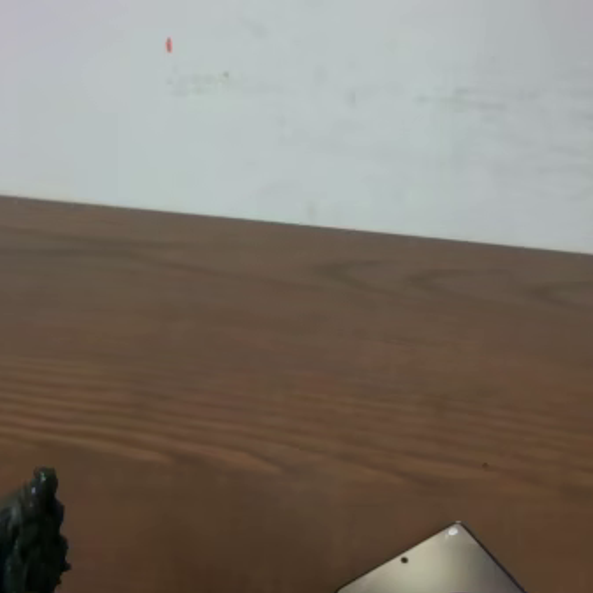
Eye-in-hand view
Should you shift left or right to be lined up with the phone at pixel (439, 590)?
right
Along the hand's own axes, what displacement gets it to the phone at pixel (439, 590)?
3.6 cm right; 15.0 cm down; 10.5 cm forward
